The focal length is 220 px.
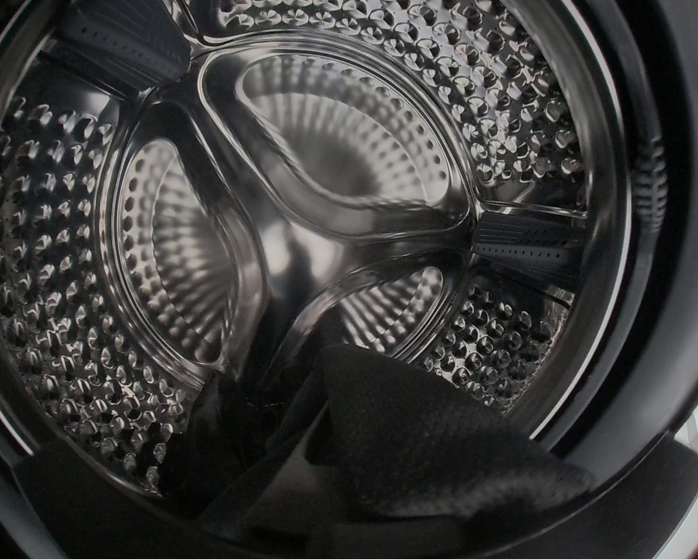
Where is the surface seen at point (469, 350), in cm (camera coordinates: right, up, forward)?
(16.9, -10.2, 28.0)

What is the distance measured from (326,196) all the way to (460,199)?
19.5 centimetres

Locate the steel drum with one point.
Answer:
(334,156)

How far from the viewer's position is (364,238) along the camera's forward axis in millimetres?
241

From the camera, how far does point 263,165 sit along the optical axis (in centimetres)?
19.3

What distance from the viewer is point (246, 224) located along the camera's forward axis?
20.4cm

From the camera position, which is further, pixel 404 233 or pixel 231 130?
pixel 404 233

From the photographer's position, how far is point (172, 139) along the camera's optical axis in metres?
0.174

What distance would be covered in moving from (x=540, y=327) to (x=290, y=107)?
378mm

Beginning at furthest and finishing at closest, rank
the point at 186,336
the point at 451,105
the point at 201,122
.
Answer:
the point at 186,336
the point at 451,105
the point at 201,122

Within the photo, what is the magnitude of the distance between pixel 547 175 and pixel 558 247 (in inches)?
3.20

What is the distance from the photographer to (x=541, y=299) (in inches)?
8.02

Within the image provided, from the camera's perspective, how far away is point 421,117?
239 mm

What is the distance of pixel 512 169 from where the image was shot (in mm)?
199

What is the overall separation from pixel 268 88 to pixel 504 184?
30.5 cm

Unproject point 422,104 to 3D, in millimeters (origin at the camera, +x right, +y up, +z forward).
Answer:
(93, 226, 223)

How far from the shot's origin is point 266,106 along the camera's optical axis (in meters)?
0.188
